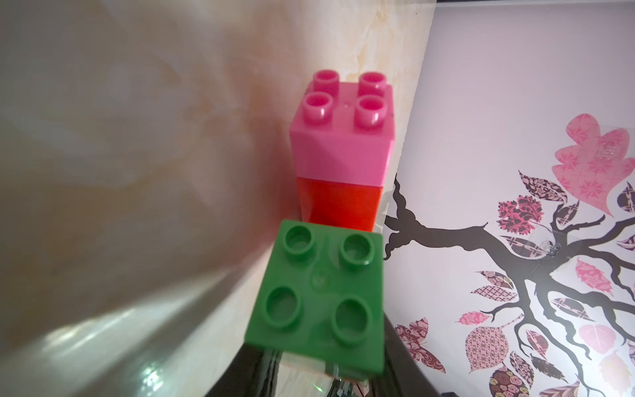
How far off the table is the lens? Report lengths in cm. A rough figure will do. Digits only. 6
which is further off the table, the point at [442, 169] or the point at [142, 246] point at [442, 169]
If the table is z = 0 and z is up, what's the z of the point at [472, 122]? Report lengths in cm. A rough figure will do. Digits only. 13
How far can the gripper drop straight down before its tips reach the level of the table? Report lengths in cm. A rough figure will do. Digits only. 4
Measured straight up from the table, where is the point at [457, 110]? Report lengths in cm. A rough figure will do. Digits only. 9
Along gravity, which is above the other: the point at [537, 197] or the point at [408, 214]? point at [537, 197]
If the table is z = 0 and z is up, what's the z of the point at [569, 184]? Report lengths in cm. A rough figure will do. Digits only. 33
